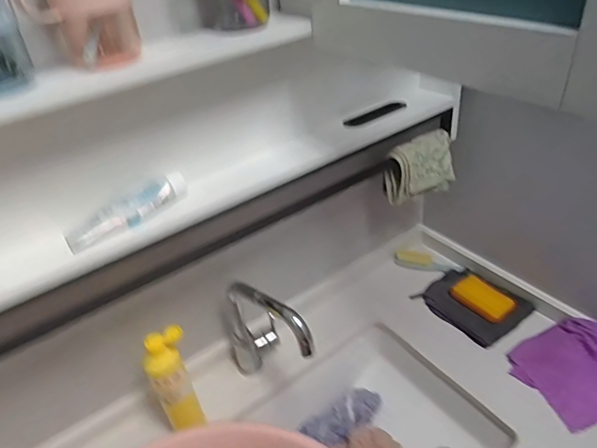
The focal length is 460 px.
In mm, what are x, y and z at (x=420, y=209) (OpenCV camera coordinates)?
(277, -33, 1036)

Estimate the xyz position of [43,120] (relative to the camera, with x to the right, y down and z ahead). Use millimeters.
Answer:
(-313, -127, 561)

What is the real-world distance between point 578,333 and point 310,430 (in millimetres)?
520

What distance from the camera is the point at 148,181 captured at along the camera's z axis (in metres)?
0.623

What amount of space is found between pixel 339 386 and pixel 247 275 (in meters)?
0.350

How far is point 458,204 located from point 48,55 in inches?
30.48

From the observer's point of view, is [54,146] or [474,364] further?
[474,364]

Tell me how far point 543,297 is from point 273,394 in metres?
0.556

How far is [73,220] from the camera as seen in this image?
0.610 meters

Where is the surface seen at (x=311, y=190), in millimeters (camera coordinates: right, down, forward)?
(22, -58, 778)

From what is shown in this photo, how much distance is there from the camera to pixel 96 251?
584 millimetres

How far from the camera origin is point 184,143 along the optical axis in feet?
2.124

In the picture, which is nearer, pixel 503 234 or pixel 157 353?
pixel 157 353

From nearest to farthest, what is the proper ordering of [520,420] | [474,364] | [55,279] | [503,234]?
[55,279], [520,420], [474,364], [503,234]

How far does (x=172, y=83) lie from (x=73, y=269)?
0.890 feet

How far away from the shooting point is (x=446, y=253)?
3.457 ft

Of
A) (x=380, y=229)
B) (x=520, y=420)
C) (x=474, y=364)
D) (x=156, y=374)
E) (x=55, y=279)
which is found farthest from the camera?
(x=380, y=229)

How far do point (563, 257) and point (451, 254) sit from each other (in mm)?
241

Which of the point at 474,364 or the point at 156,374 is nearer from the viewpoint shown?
the point at 156,374

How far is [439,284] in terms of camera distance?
979mm

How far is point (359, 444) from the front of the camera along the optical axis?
0.831m

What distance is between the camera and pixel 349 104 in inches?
31.74

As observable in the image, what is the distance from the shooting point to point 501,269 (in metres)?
0.953
